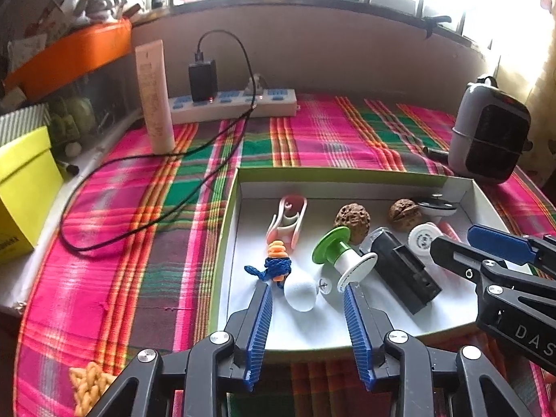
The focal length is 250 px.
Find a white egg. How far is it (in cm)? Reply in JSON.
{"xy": [300, 294], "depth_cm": 14.3}
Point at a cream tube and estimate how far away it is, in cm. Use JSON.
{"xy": [154, 97], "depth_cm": 22.4}
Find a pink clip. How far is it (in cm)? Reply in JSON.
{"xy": [287, 220], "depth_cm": 19.0}
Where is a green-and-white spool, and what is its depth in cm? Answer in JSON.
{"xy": [342, 253], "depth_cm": 16.0}
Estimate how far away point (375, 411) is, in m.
0.113
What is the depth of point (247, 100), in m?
0.349
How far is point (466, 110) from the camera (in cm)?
23.6
